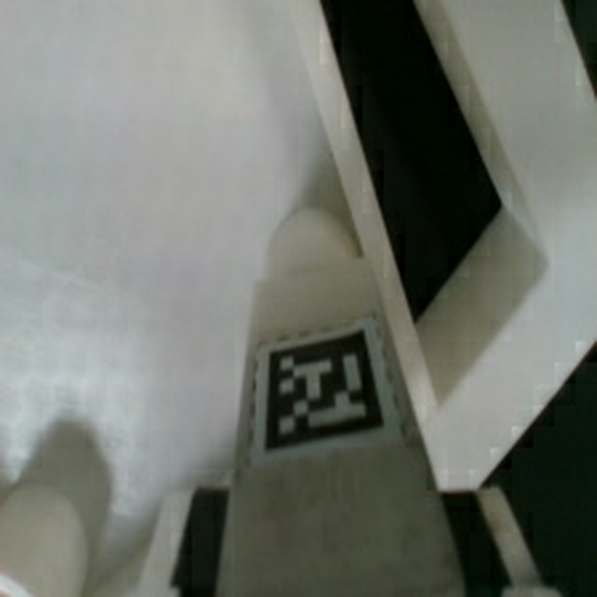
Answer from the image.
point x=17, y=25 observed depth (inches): 4
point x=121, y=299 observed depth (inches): 5
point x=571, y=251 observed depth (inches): 4
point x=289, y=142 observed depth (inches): 5
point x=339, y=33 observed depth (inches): 5
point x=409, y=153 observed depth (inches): 5
